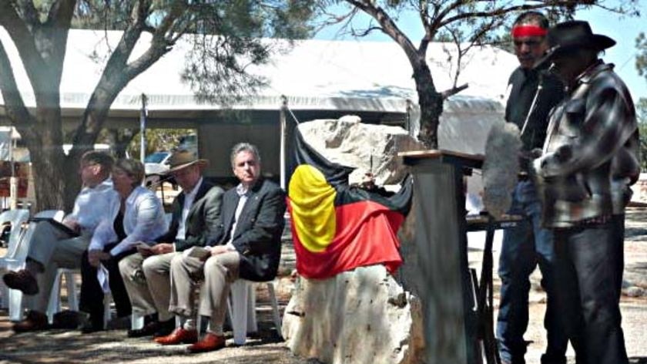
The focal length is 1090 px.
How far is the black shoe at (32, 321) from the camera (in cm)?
822.7
